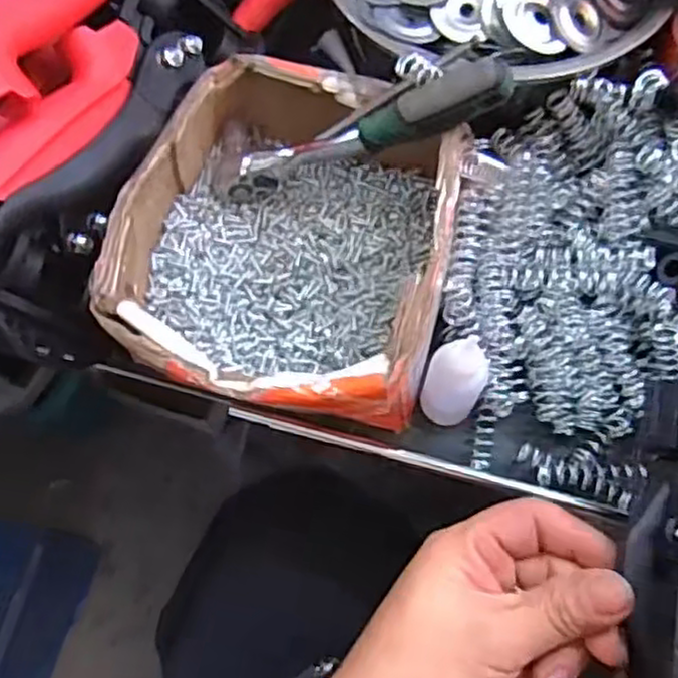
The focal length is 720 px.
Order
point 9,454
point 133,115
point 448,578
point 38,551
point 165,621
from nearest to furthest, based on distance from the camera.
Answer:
point 448,578 → point 133,115 → point 165,621 → point 38,551 → point 9,454

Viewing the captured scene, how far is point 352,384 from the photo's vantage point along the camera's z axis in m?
0.284

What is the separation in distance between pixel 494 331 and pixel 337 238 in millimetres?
90

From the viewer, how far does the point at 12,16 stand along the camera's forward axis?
0.280m

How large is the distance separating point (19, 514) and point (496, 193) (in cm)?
74.8

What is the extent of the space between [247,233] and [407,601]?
0.193 meters

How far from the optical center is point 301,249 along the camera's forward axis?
358mm

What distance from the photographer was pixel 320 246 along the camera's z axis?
357 millimetres

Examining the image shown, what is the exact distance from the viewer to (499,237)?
343 millimetres

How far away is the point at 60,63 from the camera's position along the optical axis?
326 millimetres

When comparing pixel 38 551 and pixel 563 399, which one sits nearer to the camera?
pixel 563 399

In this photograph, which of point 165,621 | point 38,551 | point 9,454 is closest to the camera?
point 165,621

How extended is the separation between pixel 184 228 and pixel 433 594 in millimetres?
206

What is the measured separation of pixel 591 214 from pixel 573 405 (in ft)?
0.298

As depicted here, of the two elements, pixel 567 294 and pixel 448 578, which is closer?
pixel 448 578

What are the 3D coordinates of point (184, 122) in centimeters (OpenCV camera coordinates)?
(-7.1, -9.9, 32.9)

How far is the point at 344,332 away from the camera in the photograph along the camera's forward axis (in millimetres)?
341

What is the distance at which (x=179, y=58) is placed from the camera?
33.6 cm

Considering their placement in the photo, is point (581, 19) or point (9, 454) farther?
point (9, 454)

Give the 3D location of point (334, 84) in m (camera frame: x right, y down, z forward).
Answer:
(-0.002, -0.122, 0.348)

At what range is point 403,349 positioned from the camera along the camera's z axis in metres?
0.282

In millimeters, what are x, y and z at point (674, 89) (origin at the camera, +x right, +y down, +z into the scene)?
(146, -108, 316)

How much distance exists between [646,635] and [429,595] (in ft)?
0.255
